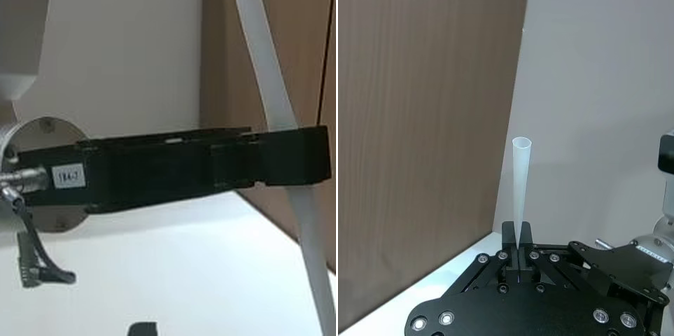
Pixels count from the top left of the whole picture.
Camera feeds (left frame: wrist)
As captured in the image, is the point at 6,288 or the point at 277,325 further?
the point at 6,288

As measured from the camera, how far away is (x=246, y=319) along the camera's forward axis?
0.565 meters

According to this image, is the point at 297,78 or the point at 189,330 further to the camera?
the point at 297,78

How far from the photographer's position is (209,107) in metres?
0.959

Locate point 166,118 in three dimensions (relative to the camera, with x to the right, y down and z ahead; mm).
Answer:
(0, -84, 987)

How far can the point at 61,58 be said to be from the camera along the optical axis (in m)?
0.890

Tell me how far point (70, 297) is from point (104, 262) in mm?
80

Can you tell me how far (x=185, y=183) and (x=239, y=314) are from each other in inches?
15.77

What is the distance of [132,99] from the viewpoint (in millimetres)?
952

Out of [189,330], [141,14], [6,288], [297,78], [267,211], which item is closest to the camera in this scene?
[189,330]

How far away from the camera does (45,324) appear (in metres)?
0.561

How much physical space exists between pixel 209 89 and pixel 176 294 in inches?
17.33

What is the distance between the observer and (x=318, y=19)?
2.099ft

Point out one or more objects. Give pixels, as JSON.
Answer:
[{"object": "straw", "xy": [314, 267]}]

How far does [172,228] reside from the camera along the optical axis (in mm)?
759

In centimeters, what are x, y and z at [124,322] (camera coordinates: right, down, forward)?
(-4.4, 15.8, 56.4)

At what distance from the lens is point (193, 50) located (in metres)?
0.957

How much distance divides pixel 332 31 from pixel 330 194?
0.616 feet
